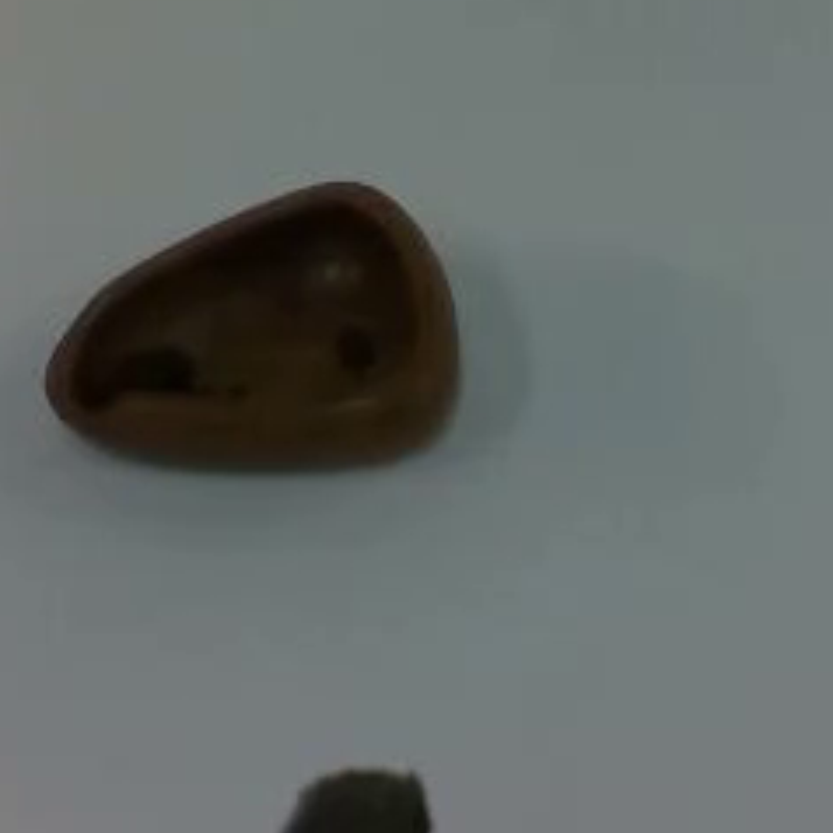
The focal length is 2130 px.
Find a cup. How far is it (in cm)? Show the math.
Pixel: (260, 334)
Edges: (71, 327), (456, 327)
Apparent span = 456 − 71 = 385 px
True span ≈ 9.0 cm
Distance from the camera = focal length × true span / apparent span = 2130 × 9.0 / 385 = 49.8 cm
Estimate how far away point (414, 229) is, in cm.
50.7
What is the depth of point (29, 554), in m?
0.478
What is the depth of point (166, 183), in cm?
55.1
